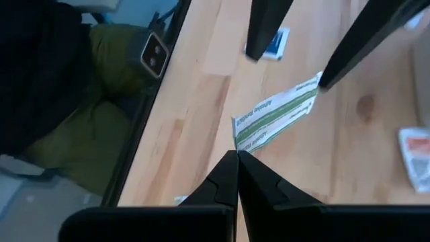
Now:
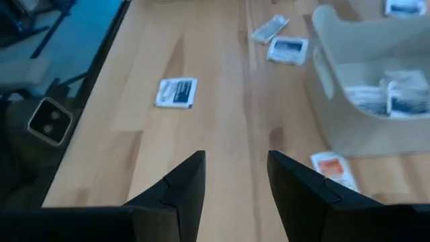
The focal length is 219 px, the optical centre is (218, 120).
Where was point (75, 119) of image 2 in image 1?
[169, 54]
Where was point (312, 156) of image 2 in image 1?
[400, 131]
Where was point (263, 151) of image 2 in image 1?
[349, 116]
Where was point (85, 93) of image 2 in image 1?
[176, 29]
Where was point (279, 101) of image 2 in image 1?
[376, 68]
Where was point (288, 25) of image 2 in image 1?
out of view
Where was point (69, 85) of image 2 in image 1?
[165, 21]
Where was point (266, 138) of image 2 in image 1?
[354, 103]
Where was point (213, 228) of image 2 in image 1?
[291, 173]
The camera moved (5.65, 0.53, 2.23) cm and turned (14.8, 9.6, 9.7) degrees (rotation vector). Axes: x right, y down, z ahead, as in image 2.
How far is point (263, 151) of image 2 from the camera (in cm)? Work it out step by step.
In image 1: (349, 116)
Lens distortion: small
Corrected for the turn = (349, 116) rotated by (-14.8, -9.6, -9.7) degrees = (307, 153)
Disparity in x = 307 - 263 = 44 px
Pixels from centre = 307 - 218 = 89 px
Depth = (focal length × move right - pixels from centre × move ahead) / disparity = (219 × 5.65 - 89 × 2.23) / 44 = (1237.35 - 198.47) / 44 = 1038.88 / 44 = 23.6 cm
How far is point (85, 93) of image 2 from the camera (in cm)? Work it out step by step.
In image 1: (176, 29)
Lens distortion: small
Corrected for the turn = (176, 29) rotated by (-14.8, -9.6, -9.7) degrees = (130, 98)
Disparity in x = 130 - 85 = 45 px
Pixels from centre = 130 - 218 = -88 px
Depth = (focal length × move right - pixels from centre × move ahead) / disparity = (219 × 5.65 - (-88) × 2.23) / 45 = (1237.35 - (-196.24)) / 45 = 1433.59 / 45 = 31.9 cm
